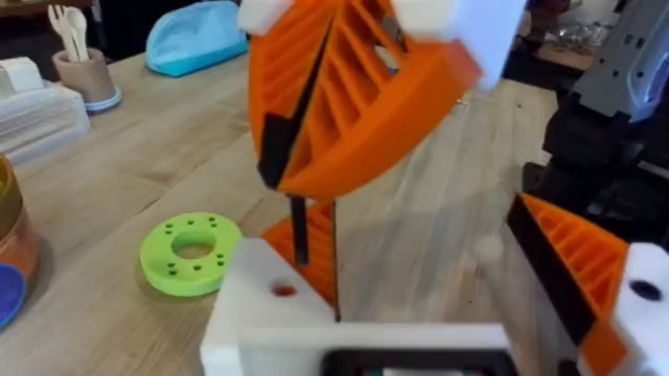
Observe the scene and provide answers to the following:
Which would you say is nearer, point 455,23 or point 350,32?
point 455,23

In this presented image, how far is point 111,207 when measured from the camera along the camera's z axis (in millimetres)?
390

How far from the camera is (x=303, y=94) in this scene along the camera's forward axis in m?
0.11

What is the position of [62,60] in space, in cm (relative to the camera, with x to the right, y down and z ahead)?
(-35.7, -17.5, 50.4)

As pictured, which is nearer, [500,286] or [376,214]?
[500,286]

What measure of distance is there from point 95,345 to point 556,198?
47.1 centimetres

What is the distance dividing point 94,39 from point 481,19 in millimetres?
2875

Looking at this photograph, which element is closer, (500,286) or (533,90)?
(500,286)

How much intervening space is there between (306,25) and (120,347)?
0.27 m

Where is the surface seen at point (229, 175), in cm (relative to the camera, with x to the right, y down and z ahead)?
(-12.2, -1.9, 45.7)

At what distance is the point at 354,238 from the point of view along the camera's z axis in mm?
401

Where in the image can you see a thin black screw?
[300, 227]

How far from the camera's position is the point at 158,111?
0.56m

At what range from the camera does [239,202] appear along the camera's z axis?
421mm

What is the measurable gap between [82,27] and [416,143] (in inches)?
23.11

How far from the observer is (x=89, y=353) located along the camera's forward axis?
0.27 meters

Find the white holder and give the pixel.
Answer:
(261,312)

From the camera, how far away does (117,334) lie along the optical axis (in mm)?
285

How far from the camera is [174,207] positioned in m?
0.40
